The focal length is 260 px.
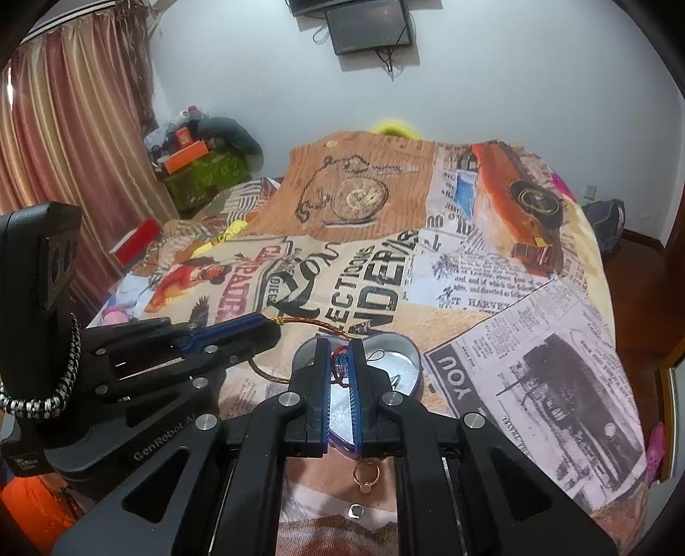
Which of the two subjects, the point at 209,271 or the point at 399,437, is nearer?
the point at 399,437

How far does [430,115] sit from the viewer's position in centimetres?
107.9

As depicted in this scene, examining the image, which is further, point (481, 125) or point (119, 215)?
point (119, 215)

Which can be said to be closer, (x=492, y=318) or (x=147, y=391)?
(x=147, y=391)

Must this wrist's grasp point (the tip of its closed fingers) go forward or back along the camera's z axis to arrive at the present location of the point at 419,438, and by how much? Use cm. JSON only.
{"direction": "back", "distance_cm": 7.0}

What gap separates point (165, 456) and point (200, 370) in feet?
0.207

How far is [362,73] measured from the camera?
1031mm

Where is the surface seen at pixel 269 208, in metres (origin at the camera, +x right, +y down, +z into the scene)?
(-0.162, -0.186, 0.631)

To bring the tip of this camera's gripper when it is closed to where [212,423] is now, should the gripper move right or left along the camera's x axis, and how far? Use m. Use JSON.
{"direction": "left", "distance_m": 0.036}

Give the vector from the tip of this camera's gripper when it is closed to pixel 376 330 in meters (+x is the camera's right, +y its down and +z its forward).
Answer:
(0.040, 0.009, 0.118)

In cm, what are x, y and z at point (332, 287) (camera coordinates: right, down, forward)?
(-0.2, 0.5, 29.2)

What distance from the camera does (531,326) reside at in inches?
8.13

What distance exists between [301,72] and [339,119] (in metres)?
0.368

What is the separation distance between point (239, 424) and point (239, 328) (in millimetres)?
81

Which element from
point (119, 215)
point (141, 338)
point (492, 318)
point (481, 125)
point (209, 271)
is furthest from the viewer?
point (119, 215)

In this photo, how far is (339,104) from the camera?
1.207m

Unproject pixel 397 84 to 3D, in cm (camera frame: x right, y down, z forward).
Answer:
(32.0, -99.3, 101.6)

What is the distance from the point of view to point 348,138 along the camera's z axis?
0.669 meters

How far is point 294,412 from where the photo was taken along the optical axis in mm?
73

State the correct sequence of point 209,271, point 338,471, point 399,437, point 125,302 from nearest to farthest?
point 399,437 < point 338,471 < point 209,271 < point 125,302

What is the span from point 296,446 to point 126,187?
197.1 centimetres

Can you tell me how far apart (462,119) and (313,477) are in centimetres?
145.0

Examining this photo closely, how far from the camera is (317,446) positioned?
0.212ft

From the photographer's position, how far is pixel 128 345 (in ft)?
0.367

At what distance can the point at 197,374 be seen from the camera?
0.345 feet

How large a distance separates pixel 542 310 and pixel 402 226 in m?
0.300

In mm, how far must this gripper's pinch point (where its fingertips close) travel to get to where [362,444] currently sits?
66
